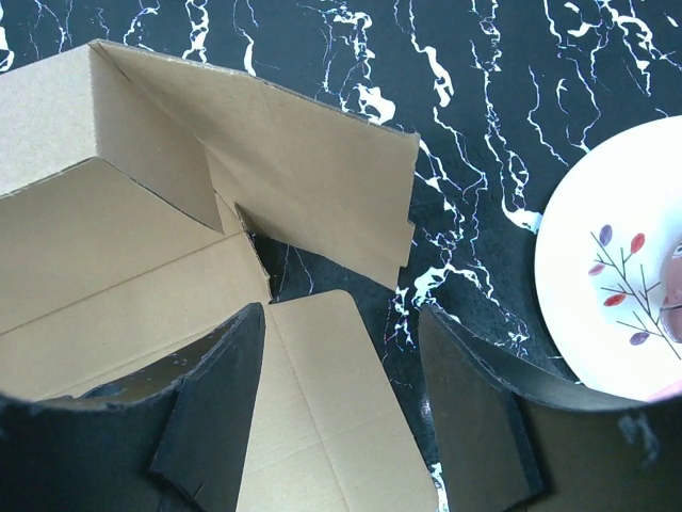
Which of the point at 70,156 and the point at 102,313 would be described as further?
the point at 102,313

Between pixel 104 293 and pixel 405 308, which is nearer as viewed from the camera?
pixel 405 308

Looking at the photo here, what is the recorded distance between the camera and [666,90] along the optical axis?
291 mm

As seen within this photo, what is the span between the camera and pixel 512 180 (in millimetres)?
295

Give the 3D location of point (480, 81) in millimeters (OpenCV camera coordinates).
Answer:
(101, -134, 311)

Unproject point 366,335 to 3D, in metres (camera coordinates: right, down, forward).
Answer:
(0.015, 0.052, 0.292)

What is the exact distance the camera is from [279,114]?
0.501 ft

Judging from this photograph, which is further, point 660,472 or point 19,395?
point 19,395

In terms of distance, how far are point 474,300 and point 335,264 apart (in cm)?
10.1

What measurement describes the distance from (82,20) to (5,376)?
31.1 cm

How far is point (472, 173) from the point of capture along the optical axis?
0.985 ft

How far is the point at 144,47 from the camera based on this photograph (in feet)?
1.175

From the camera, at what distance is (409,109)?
0.315m

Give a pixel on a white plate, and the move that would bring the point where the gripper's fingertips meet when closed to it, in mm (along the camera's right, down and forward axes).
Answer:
(617, 276), offset (178, -9, 118)

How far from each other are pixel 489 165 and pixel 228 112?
0.664 ft

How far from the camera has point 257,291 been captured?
1.008ft

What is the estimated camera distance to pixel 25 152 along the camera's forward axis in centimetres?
13.3

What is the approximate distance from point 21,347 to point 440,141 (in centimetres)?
36.2
